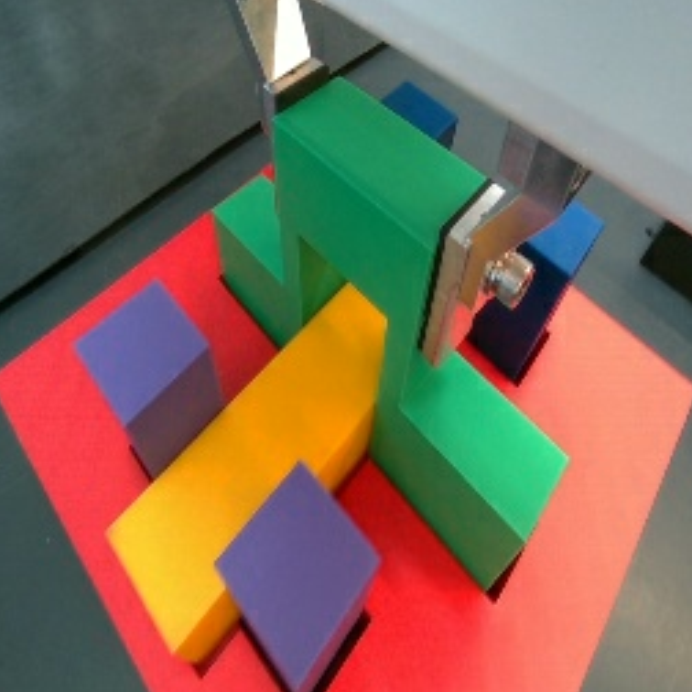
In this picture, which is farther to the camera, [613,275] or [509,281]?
[613,275]

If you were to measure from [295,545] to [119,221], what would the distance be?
0.890 feet

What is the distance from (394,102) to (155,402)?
142 mm

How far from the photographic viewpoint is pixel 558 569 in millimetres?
163

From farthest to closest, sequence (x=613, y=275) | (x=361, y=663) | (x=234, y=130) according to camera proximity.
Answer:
(x=234, y=130), (x=613, y=275), (x=361, y=663)

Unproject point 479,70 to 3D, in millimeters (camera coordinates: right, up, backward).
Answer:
(21, 33, -68)

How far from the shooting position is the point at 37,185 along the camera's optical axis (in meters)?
0.27

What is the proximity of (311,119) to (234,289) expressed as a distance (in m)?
0.10

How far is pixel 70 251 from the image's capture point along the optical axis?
11.07 inches

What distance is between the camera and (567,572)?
0.16m

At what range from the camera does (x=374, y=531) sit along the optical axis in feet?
0.54

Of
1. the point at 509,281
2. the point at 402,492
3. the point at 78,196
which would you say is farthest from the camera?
the point at 78,196

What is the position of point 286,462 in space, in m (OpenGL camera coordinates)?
(-0.020, -0.029, -0.143)

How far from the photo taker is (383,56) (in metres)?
0.43

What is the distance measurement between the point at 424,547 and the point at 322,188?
10.6cm

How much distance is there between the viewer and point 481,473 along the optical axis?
0.472ft

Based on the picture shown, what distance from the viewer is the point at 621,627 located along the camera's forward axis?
0.21 metres

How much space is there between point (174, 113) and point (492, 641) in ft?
1.03

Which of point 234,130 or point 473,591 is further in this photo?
point 234,130

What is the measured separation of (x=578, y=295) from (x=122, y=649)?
0.26m

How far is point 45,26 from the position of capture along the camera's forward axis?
26.4 centimetres

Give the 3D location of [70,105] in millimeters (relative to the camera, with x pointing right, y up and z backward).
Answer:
(-179, 117, -274)

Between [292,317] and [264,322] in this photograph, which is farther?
[264,322]
